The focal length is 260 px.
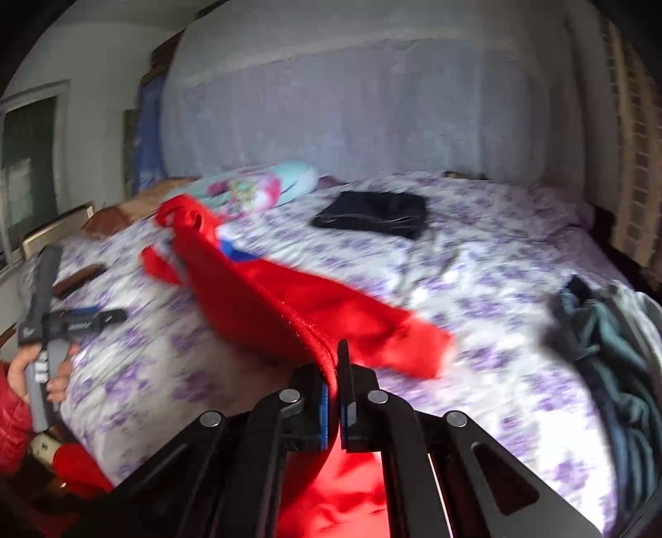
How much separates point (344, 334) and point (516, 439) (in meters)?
0.191

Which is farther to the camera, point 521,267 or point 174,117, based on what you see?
point 174,117

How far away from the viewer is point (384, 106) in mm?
705

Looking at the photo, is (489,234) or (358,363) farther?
(489,234)

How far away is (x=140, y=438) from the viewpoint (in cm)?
12.9

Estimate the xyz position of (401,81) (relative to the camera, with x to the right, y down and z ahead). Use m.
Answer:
(0.233, -0.677, 0.636)

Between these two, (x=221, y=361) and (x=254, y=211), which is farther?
(x=254, y=211)

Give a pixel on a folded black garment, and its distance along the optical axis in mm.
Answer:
[372, 213], 619 mm

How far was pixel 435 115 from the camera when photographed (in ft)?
2.085

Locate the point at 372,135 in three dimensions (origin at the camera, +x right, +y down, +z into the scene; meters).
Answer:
(0.138, -0.511, 0.776)

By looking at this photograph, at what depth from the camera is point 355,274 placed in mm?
373

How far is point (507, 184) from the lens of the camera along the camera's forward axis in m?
0.626

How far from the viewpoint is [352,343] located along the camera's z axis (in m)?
0.232

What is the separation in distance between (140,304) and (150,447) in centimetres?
24.8

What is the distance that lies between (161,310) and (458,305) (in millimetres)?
396

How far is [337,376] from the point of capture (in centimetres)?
9.0

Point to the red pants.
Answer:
[265,306]

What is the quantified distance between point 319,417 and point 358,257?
1.220 ft

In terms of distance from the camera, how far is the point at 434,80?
582 millimetres
